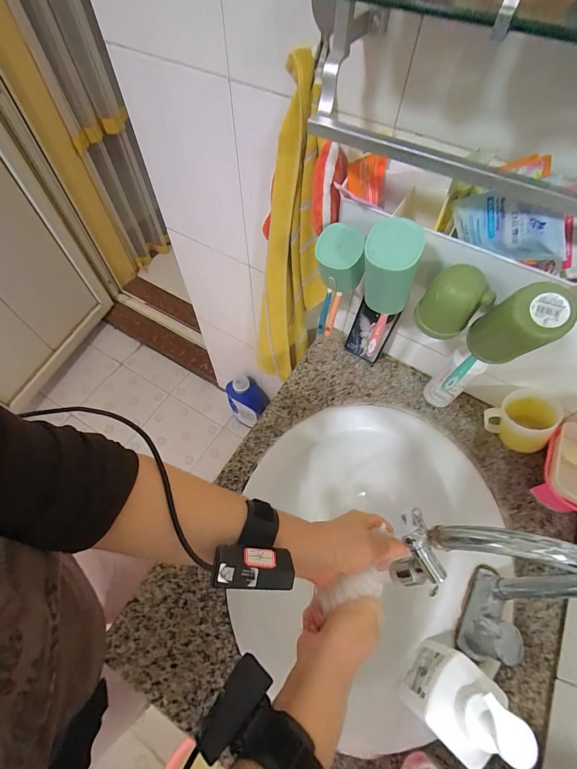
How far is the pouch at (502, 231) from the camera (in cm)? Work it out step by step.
Edge pixels: (453, 211), (565, 247)
Physical size ≈ 12.6 cm
Size in pixels = √((565 - 453)² + (247 - 211)²) = 118 px
Focal length ≈ 330 px
Distance from the camera = focal length · physical size / size in pixels = 330 · 12.6 / 118 = 35.2 cm
